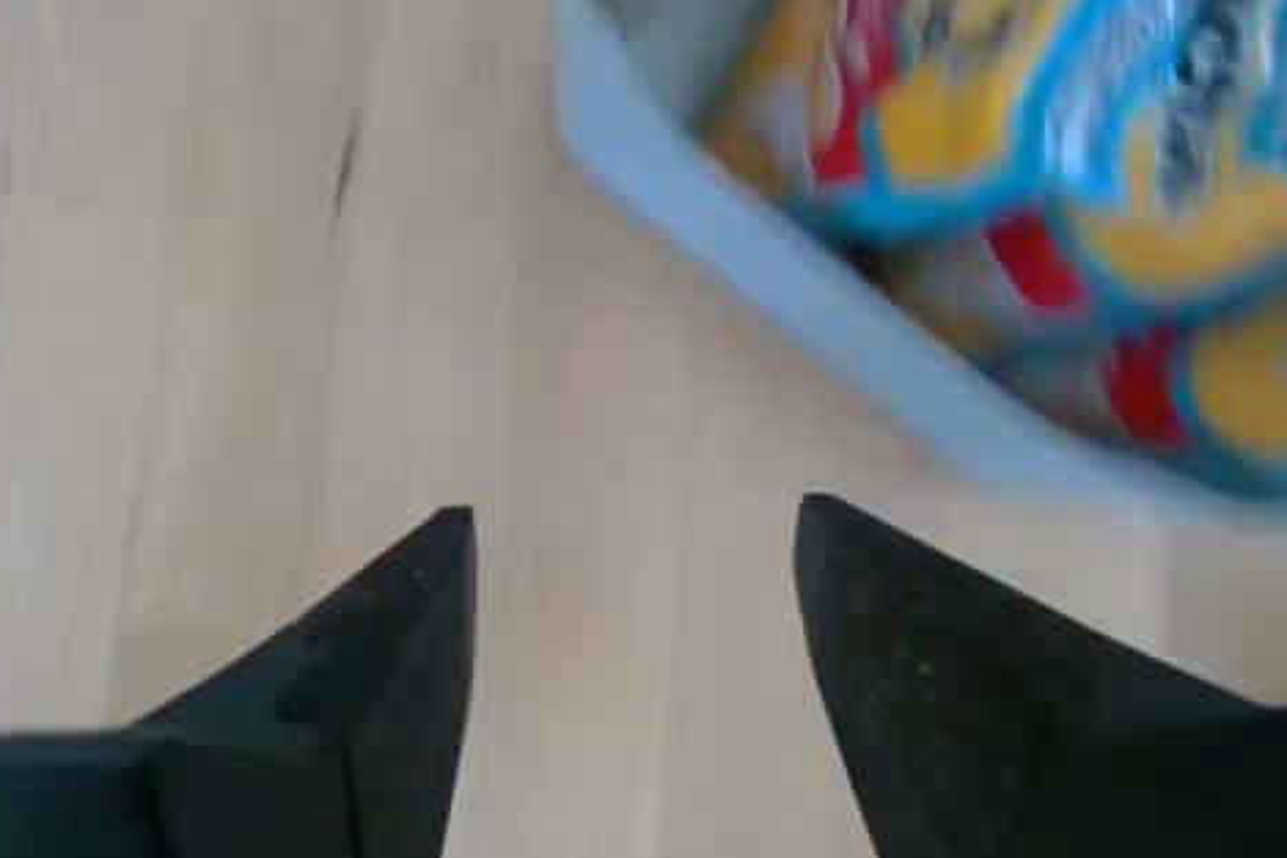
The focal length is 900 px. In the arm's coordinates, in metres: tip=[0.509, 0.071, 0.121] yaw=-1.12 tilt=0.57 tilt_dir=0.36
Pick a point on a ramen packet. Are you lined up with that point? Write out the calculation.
Ramen packet: at (958, 37)
Spot straight below the gripper: (553, 578)
Offset right in the picture ≈ 0.074 m
Offset up in the picture ≈ 0.102 m
Picture right, in the arm's axes = (cos(yaw), sin(yaw)) = (cos(-1.12), sin(-1.12)) = (0.436, -0.900)
Picture up, in the arm's axes = (-sin(yaw), cos(yaw)) = (0.900, 0.436)
Move = offset right × picture right + offset up × picture up = 0.074 × (0.436, -0.900) + 0.102 × (0.900, 0.436) = (0.124, -0.022) m
New position = tip + move = (0.509, 0.071) + (0.124, -0.022) = (0.633, 0.049) m
Distance to move = √(0.124² + (-0.022)²) = 0.126 m
Lined up (within 0.02 m)? 0.126 ≥ 0.02, so no
